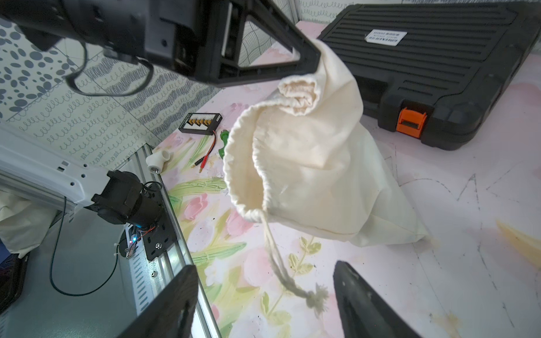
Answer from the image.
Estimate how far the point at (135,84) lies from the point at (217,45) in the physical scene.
61.4 centimetres
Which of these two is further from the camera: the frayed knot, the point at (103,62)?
the point at (103,62)
